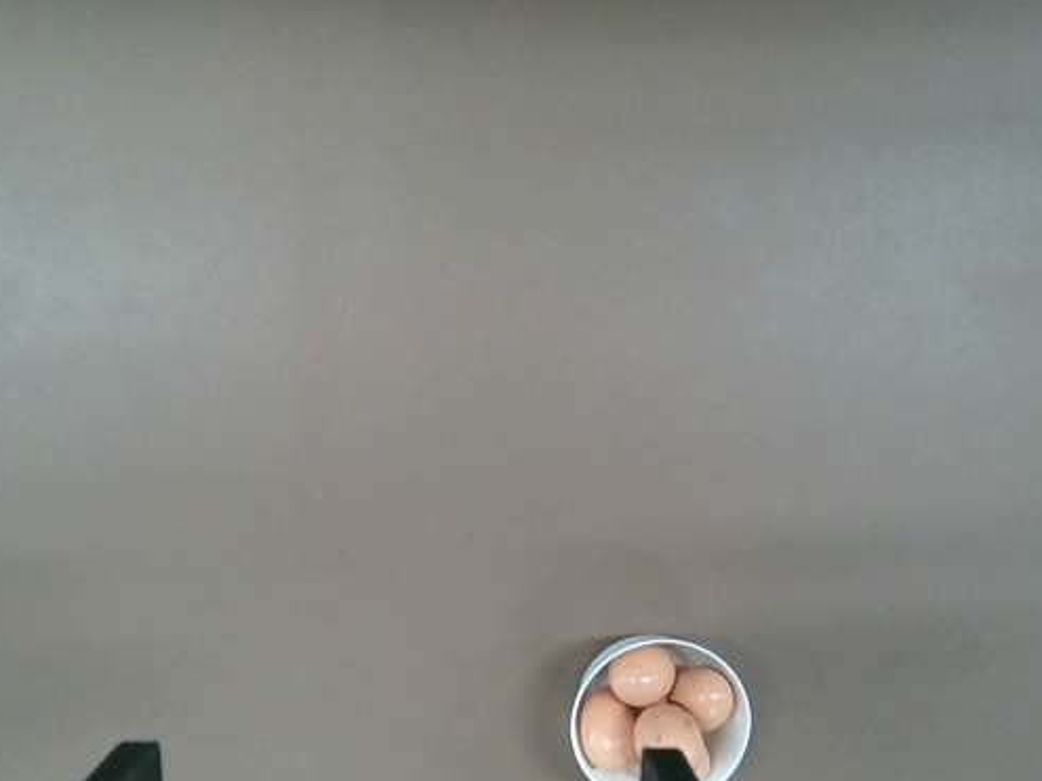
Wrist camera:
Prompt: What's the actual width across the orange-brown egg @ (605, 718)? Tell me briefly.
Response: The orange-brown egg @ (605, 718): about 1.4in.

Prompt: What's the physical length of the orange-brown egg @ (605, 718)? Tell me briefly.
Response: I'd say 1.9in.

